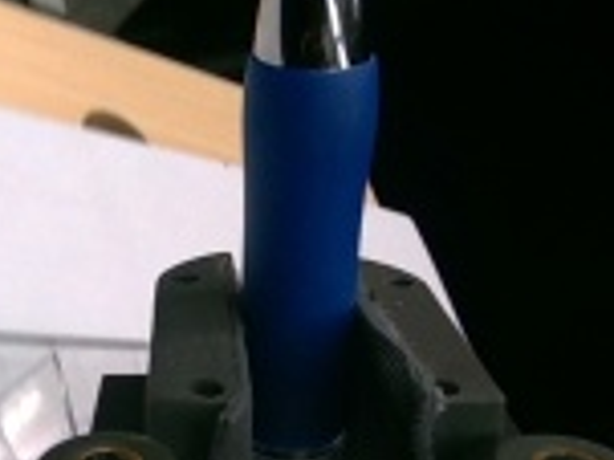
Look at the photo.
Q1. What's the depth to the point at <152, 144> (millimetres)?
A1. 513 mm.

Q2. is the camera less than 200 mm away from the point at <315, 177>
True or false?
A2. True.

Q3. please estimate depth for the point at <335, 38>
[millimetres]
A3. 90 mm.

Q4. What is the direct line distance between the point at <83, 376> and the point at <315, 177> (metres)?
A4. 0.29 m.

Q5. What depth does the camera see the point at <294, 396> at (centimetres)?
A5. 10 cm.

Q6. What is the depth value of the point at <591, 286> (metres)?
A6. 1.22 m.

